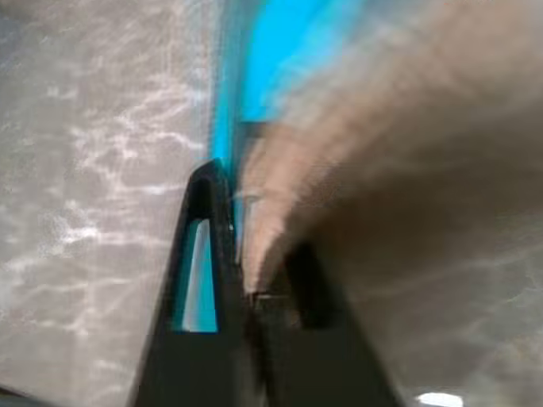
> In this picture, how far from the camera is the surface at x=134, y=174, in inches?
I'd say 9.3 inches.
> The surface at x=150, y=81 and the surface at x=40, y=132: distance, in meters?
My estimate is 0.141 meters.
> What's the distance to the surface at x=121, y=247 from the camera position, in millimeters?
About 226 millimeters.
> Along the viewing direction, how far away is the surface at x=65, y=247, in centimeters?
26.6 centimeters or so.
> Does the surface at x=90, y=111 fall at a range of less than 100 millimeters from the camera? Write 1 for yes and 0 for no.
0
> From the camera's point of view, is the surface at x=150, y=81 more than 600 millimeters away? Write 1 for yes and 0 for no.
0
